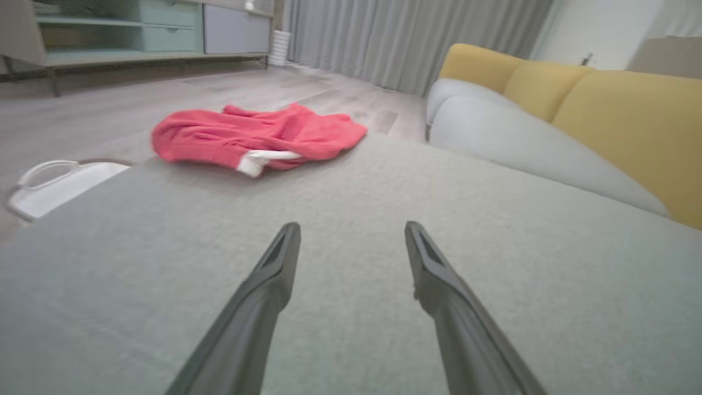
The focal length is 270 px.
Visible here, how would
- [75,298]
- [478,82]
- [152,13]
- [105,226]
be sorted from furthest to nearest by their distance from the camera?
[478,82]
[152,13]
[105,226]
[75,298]

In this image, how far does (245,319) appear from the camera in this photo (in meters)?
0.068

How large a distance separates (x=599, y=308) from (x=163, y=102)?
182.1 centimetres

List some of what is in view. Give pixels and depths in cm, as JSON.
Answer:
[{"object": "garment", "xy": [253, 137], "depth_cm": 25.8}, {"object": "yellow backrest", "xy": [630, 127], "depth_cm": 90.7}]

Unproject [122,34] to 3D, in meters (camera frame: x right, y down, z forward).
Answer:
(-1.287, -0.991, 1.440)

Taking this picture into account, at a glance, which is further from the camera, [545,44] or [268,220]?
[545,44]

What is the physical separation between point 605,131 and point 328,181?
131.5cm

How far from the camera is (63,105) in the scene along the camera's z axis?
114.6 cm

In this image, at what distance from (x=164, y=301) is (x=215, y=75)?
2.487 meters

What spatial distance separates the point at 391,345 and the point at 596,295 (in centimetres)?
19.2

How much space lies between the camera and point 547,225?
29.2 centimetres

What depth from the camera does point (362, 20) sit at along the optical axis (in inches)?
127.86

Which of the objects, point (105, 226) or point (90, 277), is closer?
point (90, 277)

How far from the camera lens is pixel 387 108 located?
8.117 ft

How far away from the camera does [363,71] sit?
3.516 m

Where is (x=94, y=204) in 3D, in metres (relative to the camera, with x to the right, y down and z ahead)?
(-0.206, -0.005, 0.208)

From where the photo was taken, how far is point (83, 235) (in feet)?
0.604

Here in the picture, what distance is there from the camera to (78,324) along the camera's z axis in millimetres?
142
